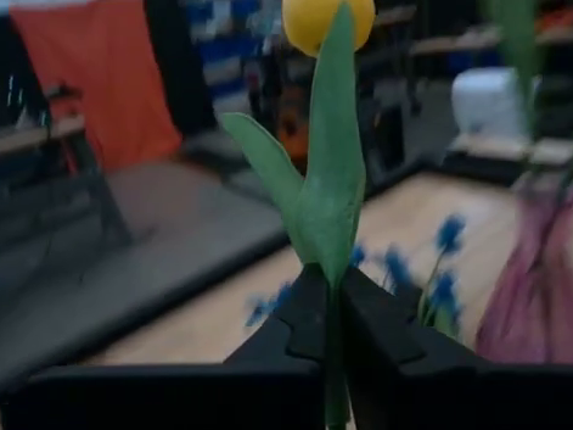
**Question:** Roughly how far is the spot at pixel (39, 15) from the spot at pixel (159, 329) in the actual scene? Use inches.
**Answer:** 160.4 in

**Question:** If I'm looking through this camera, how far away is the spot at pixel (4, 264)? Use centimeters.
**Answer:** 268.9 cm

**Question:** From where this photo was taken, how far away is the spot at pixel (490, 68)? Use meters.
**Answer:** 2.828 m

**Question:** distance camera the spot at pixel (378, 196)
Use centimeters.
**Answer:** 56.1 cm

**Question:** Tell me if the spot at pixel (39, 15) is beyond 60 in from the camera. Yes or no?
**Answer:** Yes

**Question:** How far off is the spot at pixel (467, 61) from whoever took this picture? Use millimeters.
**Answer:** 3046 mm

